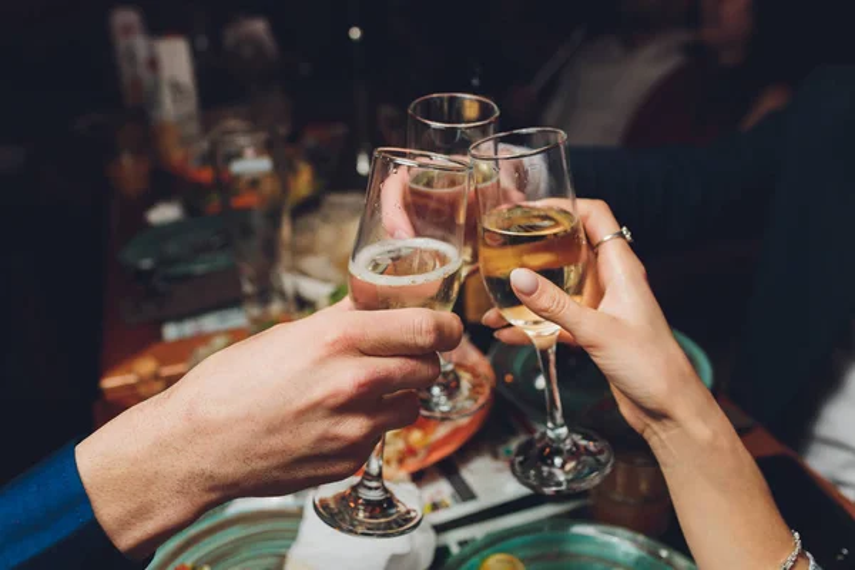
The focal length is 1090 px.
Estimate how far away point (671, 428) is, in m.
0.92
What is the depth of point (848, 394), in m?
1.30
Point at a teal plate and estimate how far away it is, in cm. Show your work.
Pixel: (570, 376)
Opposite edges: (496, 385), (710, 368)
Size in the image = √((710 - 496)² + (385 - 368)²) = 215 px
Real size ≈ 22.0 cm
Depth = focal length × real size / size in the image = 1090 × 22.0 / 215 = 111.5 cm
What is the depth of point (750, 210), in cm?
153.3
